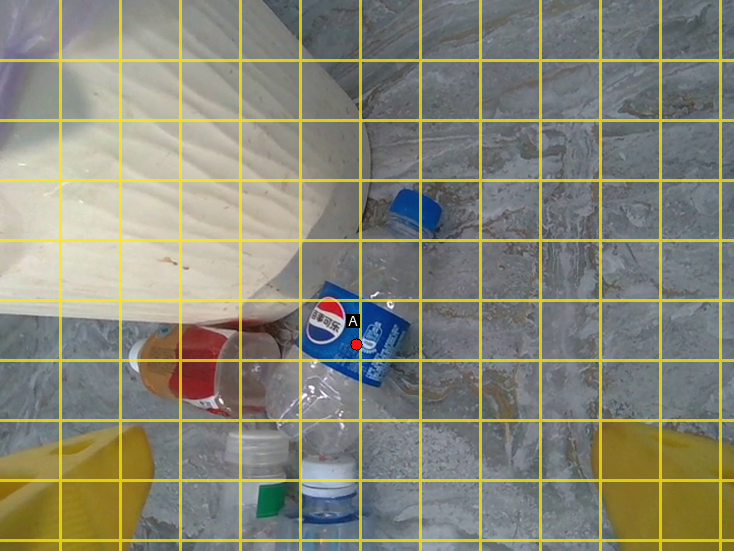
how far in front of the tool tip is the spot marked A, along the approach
Around 5.2 inches.
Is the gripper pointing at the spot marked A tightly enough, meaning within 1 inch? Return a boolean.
False
